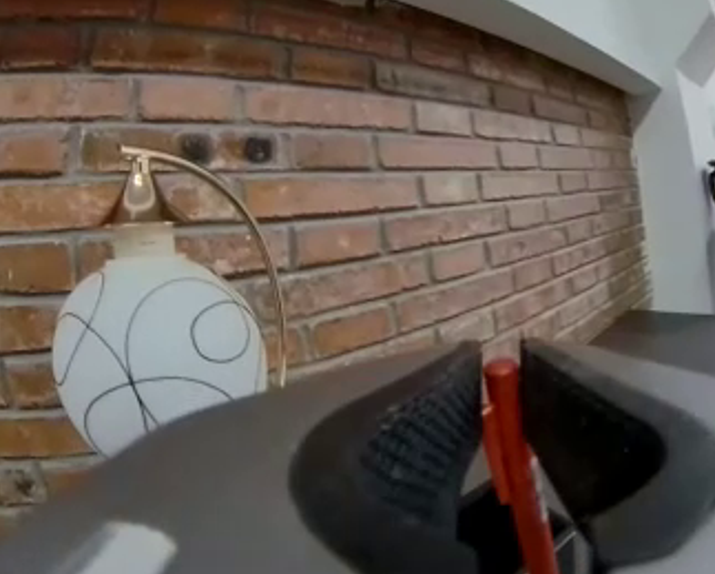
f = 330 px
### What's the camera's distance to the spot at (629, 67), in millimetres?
490

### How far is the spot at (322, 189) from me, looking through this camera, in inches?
16.9

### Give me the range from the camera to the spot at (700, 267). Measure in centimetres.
65.0

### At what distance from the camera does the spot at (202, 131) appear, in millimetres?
370

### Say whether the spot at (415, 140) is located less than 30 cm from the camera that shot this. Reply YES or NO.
NO

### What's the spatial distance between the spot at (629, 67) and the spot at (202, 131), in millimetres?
893

